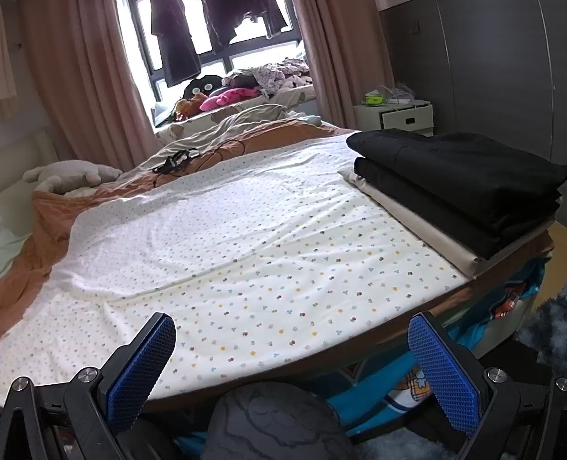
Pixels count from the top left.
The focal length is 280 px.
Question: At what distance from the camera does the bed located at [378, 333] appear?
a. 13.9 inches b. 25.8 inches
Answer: a

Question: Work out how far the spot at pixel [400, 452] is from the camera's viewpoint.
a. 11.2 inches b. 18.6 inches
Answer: b

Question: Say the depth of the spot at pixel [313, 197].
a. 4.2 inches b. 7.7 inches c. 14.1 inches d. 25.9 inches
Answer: d

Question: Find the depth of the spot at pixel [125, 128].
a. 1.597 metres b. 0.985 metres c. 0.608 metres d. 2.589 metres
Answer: a

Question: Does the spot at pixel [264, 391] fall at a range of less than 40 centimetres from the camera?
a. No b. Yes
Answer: b

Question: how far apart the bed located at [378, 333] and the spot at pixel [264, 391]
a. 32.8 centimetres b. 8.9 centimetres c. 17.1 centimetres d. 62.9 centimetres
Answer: c

